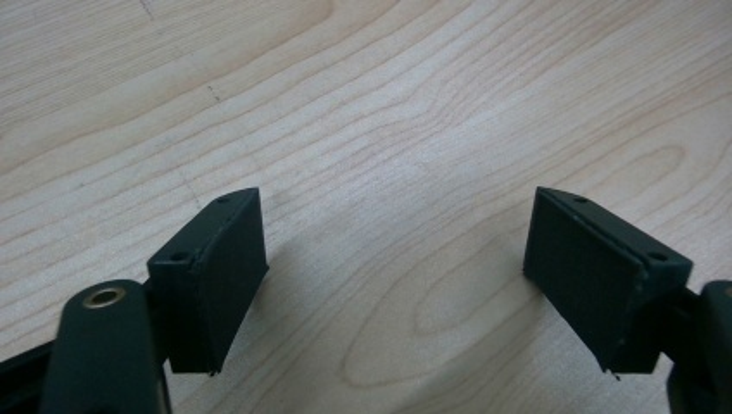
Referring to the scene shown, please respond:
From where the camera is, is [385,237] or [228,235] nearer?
[228,235]

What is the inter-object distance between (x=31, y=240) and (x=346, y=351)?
10.1cm

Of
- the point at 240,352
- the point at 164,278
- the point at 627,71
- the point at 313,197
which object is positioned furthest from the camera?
the point at 627,71

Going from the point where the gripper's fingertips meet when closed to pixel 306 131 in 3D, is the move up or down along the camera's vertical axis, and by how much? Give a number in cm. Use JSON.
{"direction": "up", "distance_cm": 2.8}

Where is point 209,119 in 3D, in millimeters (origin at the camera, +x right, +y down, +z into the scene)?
(-55, -31, 132)

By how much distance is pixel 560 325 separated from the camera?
101mm

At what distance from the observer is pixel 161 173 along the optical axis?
0.123 metres

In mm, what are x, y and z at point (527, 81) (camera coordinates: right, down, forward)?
(60, -47, 139)

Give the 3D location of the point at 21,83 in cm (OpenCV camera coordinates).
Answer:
(-13.0, -4.7, 14.0)

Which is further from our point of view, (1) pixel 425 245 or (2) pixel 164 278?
(1) pixel 425 245

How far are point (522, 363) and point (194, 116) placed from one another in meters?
0.130

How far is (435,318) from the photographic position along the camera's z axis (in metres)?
0.102

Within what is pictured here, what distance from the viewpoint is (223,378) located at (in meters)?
0.096

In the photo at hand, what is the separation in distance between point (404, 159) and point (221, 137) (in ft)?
0.208

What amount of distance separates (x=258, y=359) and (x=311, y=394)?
0.017 m

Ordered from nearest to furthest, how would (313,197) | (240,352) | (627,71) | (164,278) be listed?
(164,278)
(240,352)
(313,197)
(627,71)

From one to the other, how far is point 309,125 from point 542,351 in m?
0.099

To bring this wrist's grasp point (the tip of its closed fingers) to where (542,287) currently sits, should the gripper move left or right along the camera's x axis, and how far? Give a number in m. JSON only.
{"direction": "right", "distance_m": 0.037}

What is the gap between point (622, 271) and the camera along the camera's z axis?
63 millimetres

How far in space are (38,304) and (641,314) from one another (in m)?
0.144

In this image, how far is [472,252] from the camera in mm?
110

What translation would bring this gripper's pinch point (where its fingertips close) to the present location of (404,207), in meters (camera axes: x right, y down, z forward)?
(0.002, -0.002, 0.005)

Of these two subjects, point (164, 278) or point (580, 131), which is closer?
point (164, 278)

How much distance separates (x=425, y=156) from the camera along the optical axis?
12.5 cm

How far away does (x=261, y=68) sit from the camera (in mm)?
143

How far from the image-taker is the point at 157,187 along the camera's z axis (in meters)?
0.120

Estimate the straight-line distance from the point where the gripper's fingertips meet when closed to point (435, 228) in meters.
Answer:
0.012
